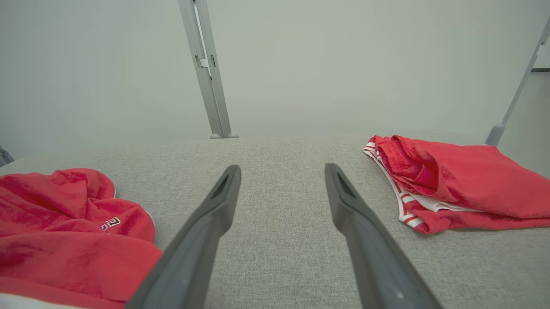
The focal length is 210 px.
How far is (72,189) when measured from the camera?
0.24 m

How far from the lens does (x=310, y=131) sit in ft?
2.44

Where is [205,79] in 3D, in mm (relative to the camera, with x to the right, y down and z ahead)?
(-223, -241, 675)

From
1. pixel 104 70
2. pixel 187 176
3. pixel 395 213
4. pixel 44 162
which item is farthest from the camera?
pixel 104 70

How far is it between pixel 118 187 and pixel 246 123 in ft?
1.57

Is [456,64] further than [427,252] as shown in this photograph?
Yes

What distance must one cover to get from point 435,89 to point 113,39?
3.277 feet

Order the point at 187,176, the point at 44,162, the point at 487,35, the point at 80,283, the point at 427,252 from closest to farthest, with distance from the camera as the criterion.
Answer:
the point at 80,283 < the point at 427,252 < the point at 187,176 < the point at 44,162 < the point at 487,35

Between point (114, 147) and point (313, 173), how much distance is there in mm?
429

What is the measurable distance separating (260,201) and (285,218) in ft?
0.14

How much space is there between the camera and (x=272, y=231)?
0.23m

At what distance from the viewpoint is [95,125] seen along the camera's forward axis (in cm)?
78.6

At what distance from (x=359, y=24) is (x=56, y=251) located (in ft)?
2.36

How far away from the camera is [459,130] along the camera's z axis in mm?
701

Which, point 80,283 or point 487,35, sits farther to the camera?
point 487,35

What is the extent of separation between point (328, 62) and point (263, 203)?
52.1 cm

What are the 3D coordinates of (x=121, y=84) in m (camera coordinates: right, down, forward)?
(-0.517, -0.237, 0.699)

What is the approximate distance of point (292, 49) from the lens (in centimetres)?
61.2

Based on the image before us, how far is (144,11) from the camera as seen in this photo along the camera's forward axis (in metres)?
0.58

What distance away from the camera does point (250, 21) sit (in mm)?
583

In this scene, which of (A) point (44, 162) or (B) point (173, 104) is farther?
(B) point (173, 104)

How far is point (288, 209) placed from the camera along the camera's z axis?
0.25m

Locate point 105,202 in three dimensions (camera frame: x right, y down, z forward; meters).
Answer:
(-0.195, 0.055, 0.238)
